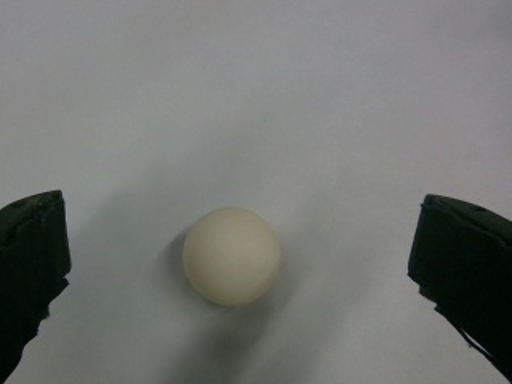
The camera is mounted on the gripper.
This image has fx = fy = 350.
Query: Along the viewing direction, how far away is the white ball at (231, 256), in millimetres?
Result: 129
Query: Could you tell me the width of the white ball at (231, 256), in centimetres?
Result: 3.9
